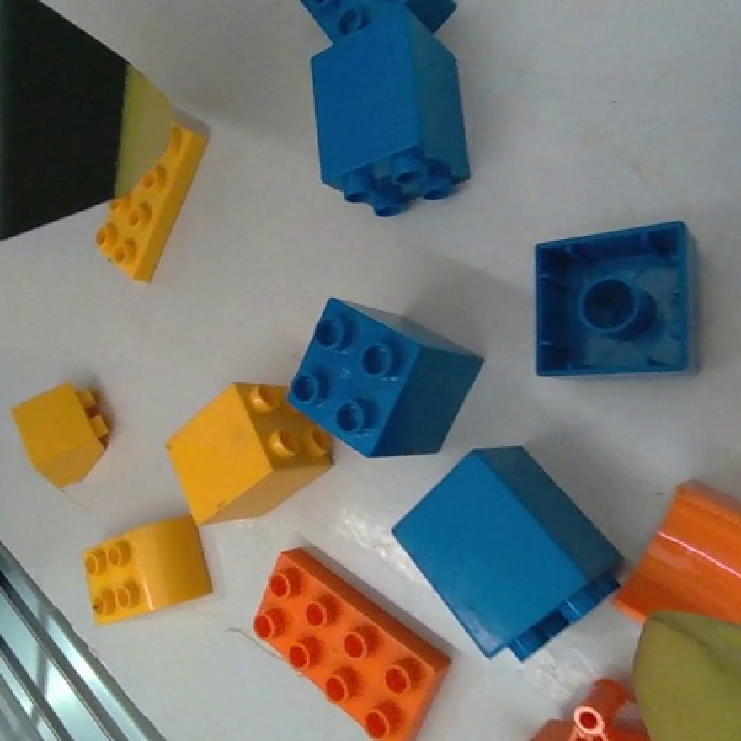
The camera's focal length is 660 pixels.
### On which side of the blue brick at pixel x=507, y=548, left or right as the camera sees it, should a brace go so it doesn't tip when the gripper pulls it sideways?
Left.

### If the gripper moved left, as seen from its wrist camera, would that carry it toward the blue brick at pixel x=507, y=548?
No.

